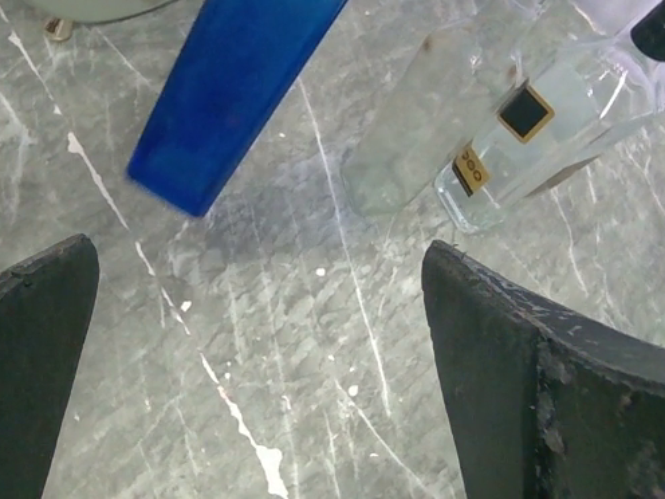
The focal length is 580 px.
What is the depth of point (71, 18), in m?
0.486
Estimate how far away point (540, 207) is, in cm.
55.7
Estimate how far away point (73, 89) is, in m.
0.503
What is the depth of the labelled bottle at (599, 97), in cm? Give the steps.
Actual size ≈ 7.1 cm
Edge pixels: (566, 46), (625, 136)
Size in pixels = √((625 - 566)² + (136 - 46)²) = 108 px
Depth = focal length × actual size / size in pixels = 580 × 7.1 / 108 = 38.1 cm
